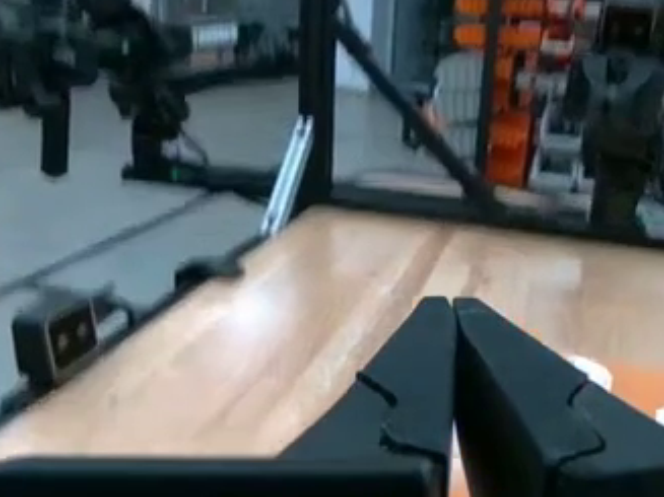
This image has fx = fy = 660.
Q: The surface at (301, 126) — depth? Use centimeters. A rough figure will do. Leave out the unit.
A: 79
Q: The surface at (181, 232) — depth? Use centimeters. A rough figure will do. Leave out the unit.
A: 304
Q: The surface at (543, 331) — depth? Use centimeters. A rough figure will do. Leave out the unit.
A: 52
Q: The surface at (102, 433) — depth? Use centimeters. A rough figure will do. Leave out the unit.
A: 41
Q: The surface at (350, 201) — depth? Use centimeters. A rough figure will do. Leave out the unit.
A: 82
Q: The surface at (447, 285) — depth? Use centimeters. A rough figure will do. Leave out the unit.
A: 61
